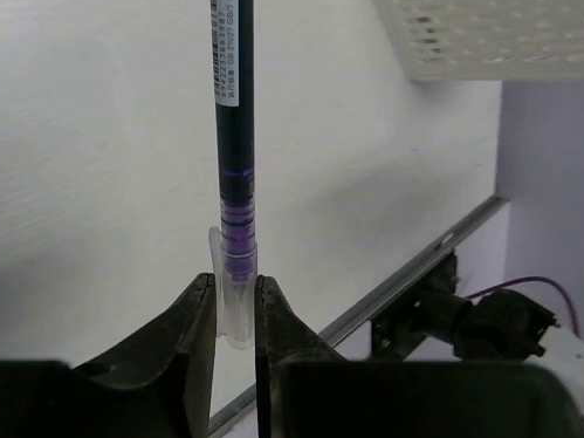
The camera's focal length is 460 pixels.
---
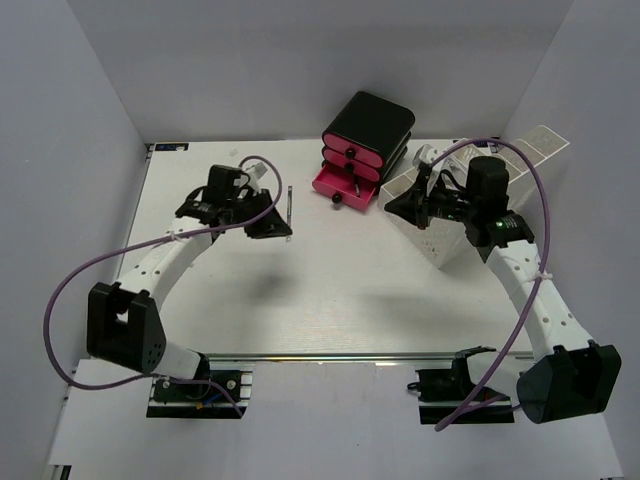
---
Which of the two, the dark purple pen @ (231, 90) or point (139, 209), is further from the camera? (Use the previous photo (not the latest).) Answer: point (139, 209)
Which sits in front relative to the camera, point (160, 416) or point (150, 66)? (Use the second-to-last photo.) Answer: point (160, 416)
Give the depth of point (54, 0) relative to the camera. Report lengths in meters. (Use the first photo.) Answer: 0.238
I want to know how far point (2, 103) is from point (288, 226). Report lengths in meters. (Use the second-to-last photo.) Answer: 0.246
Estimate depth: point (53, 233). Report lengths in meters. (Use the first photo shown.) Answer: 0.262
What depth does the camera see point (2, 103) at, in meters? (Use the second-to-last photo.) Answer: 0.229
